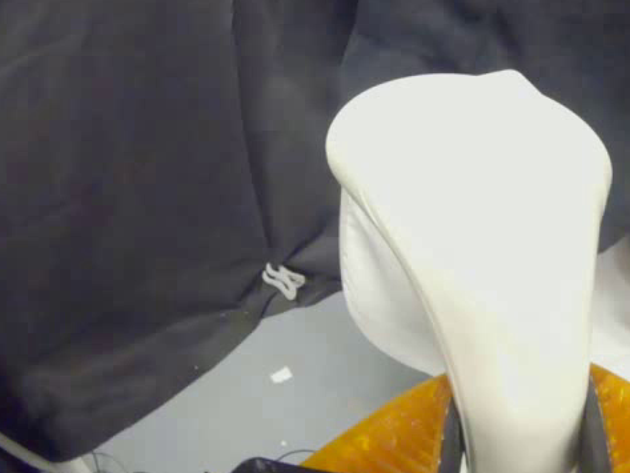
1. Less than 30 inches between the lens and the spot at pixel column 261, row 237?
Nope
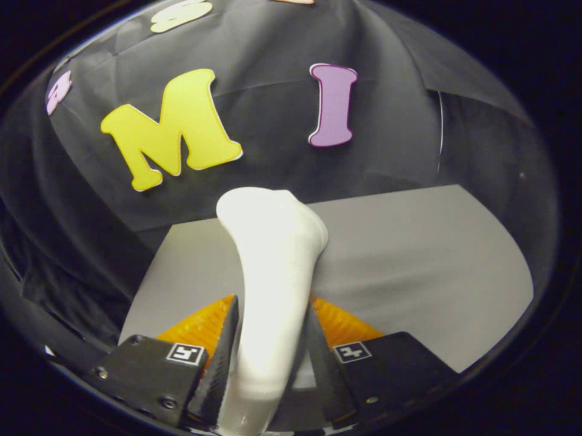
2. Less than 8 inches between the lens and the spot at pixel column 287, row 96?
Nope
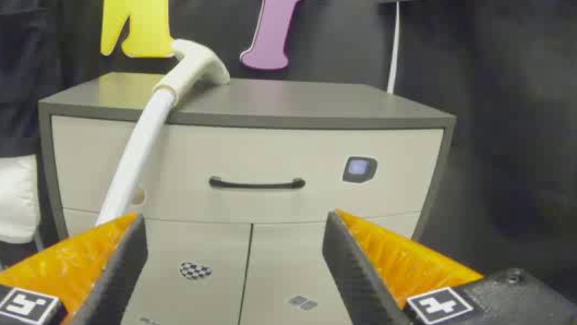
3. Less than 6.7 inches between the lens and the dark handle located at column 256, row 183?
Nope
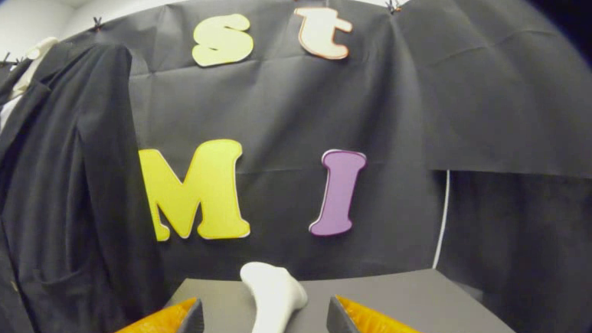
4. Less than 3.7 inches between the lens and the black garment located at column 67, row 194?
Nope
